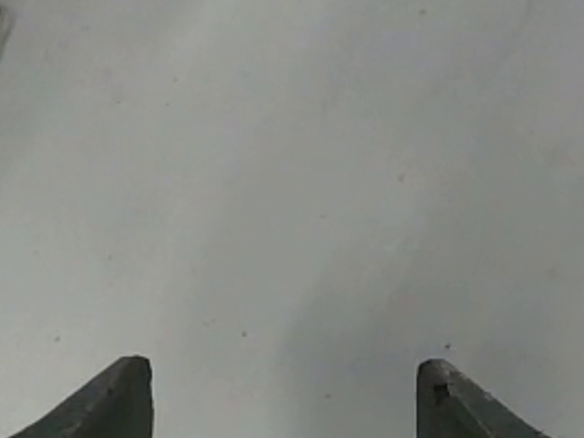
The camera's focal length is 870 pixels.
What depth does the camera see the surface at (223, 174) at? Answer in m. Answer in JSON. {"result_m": 0.225}
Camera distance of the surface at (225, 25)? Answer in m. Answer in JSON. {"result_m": 0.230}
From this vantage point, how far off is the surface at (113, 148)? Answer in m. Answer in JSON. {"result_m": 0.234}
